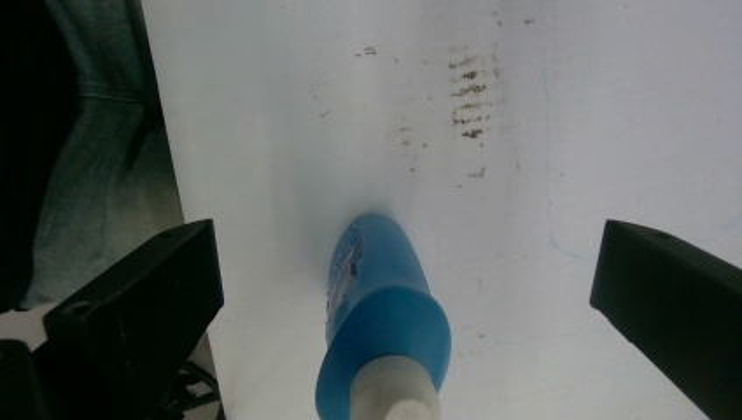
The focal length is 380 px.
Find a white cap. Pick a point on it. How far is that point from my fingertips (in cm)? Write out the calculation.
Where the fingertips would meet: at (400, 231), depth ≈ 11.2 cm
White cap: at (392, 389), depth ≈ 12.8 cm
Forward = object depth - fingertip depth = 12.8 - 11.2 = 1.6 cm
Right of the fingertips ≈ -0.1 cm
Down from the fingertips ≈ 5.4 cm
Straight-line distance = sqrt(forward^2 + right^2 + down^2) = sqrt(1.6^2 + (-0.1)^2 + 5.4^2) = 5.6 cm
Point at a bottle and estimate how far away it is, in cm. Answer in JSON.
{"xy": [385, 363], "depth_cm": 14.1}
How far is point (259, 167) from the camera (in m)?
0.30
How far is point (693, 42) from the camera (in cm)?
30.2
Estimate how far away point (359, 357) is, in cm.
15.2
